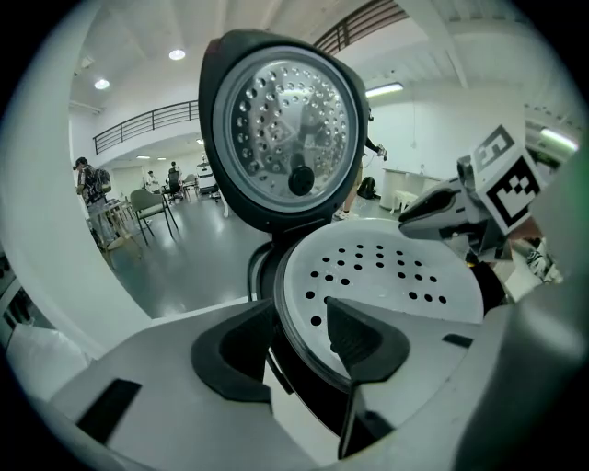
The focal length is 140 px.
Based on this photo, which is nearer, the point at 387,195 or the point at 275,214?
the point at 275,214

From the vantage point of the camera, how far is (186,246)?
1477 mm

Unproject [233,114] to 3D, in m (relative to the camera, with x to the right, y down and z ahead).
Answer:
(-0.065, -0.121, 0.107)

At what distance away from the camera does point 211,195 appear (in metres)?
3.421

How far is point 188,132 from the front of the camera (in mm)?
3317

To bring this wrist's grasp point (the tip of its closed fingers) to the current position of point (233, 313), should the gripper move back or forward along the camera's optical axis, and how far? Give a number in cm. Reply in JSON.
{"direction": "back", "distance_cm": 4.3}

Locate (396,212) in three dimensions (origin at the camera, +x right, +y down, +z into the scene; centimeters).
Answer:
(184.9, -40.5, 226.6)

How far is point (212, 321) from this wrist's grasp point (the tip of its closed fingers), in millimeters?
75

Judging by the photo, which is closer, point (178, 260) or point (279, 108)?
point (279, 108)

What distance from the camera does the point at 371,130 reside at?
2.488m

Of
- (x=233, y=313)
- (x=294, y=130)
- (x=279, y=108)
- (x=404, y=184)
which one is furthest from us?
(x=404, y=184)

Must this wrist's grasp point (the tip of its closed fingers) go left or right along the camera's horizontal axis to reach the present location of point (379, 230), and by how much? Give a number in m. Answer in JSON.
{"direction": "right", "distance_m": 0.109}

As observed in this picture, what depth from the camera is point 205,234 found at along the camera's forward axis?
1741 millimetres

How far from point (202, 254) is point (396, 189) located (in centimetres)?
324.0

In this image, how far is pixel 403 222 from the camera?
179 mm

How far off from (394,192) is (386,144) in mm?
1134

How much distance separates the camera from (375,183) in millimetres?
2885

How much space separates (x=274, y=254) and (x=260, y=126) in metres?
0.158

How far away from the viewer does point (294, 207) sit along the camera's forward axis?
8.26 inches

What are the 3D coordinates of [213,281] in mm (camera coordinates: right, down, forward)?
(-725, 421, 1059)

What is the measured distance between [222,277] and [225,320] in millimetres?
1275

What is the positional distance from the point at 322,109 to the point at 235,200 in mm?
175

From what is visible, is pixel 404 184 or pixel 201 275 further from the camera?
pixel 404 184

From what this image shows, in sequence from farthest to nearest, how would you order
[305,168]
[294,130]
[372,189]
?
[372,189] > [305,168] > [294,130]

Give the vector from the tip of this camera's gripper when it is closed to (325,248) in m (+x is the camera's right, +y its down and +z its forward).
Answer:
(0.026, -0.035, 0.055)

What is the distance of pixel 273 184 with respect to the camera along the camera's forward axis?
0.178 metres

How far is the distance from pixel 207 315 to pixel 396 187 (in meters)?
3.014
